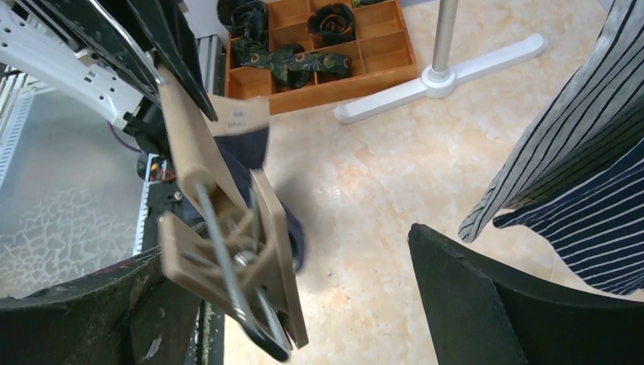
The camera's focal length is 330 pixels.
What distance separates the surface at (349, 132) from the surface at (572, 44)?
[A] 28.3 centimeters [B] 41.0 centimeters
[B] 41.0 centimeters
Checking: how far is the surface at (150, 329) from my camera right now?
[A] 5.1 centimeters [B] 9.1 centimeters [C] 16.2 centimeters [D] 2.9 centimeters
[B] 9.1 centimeters
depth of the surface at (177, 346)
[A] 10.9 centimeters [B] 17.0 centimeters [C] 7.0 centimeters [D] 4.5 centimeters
[A] 10.9 centimeters
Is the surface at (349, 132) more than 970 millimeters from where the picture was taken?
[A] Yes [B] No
[B] No
